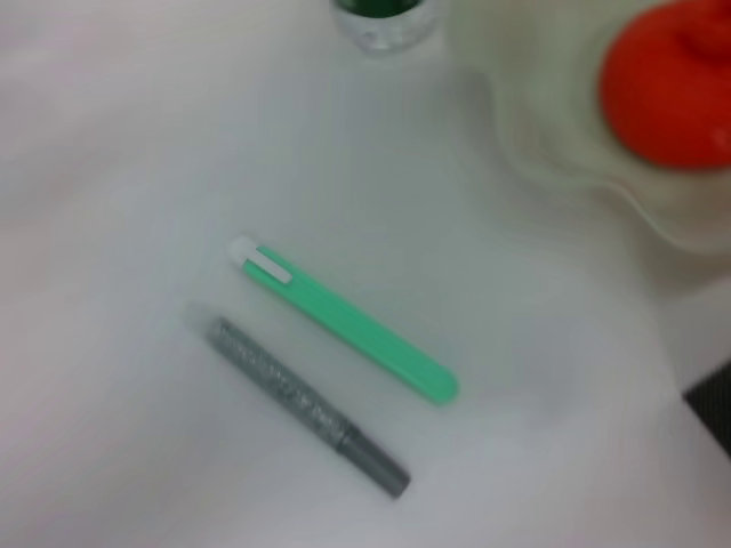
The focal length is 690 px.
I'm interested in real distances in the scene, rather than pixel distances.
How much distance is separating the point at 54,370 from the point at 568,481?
24.1cm

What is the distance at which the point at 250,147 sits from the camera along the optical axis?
0.373 meters

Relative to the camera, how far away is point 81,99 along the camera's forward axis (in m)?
0.397

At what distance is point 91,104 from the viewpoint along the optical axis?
39.4cm

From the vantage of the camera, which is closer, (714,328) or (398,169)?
(714,328)

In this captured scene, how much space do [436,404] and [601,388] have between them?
7.2 cm

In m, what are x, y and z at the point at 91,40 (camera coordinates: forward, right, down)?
(0.414, -0.166, -0.139)

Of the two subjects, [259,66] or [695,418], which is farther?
[259,66]

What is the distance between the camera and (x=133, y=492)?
30.7 cm

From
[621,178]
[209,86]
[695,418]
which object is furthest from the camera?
[209,86]

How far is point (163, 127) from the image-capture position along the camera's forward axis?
38.4 cm

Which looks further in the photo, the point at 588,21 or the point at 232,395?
the point at 588,21

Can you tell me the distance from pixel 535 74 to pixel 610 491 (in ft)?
0.687

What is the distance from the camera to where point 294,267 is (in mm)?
333

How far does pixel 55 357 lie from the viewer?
1.101 ft

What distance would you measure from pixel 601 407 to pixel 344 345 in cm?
11.7

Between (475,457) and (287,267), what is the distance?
0.123 meters

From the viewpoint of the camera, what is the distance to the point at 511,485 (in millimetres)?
293

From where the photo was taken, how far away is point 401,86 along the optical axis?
379mm

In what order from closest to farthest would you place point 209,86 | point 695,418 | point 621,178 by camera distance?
point 695,418
point 621,178
point 209,86

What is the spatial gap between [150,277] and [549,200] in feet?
0.665

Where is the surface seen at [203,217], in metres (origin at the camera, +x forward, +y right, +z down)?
(0.359, -0.088, -0.030)

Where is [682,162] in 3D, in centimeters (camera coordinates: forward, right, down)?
(32.2, 14.3, -5.2)
